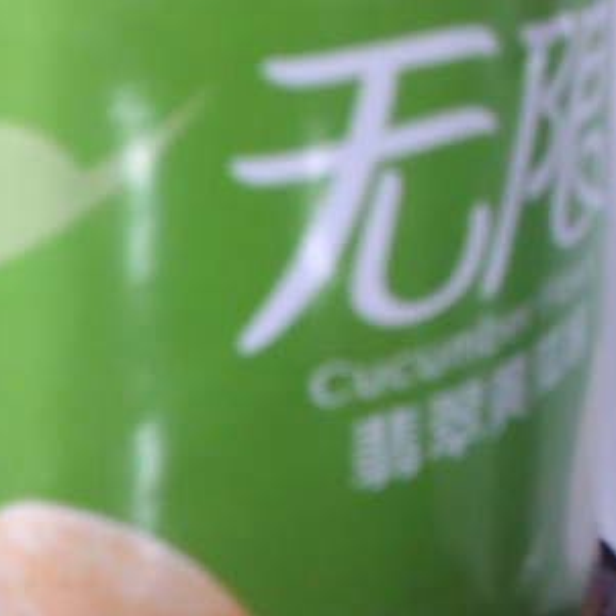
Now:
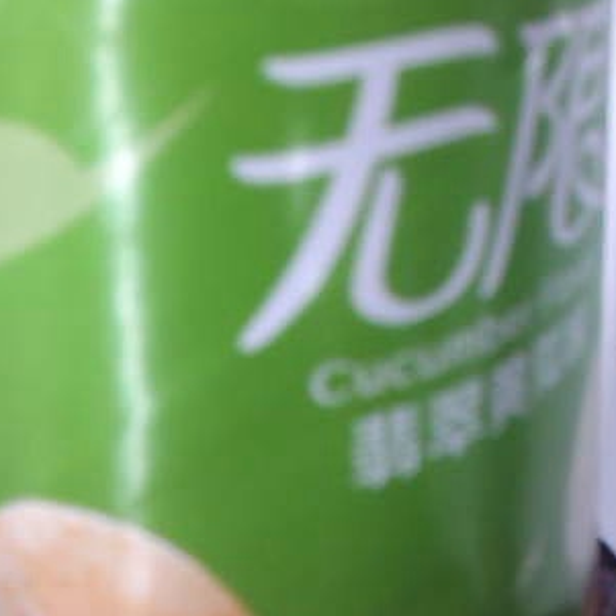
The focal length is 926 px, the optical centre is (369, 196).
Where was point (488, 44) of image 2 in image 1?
moved
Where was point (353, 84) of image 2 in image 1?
moved
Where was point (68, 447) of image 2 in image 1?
moved
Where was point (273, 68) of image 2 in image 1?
moved
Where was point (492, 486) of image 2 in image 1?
moved
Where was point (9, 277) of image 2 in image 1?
moved
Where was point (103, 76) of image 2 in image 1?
moved
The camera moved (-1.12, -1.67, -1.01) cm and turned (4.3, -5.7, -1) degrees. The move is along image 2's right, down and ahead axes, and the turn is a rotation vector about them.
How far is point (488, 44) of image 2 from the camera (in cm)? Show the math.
Same point in image 1: it moved, so can't triangulate
Depth ≈ 6.8 cm
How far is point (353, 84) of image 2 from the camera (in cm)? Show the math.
Same point in image 1: it moved, so can't triangulate
Depth ≈ 6.4 cm
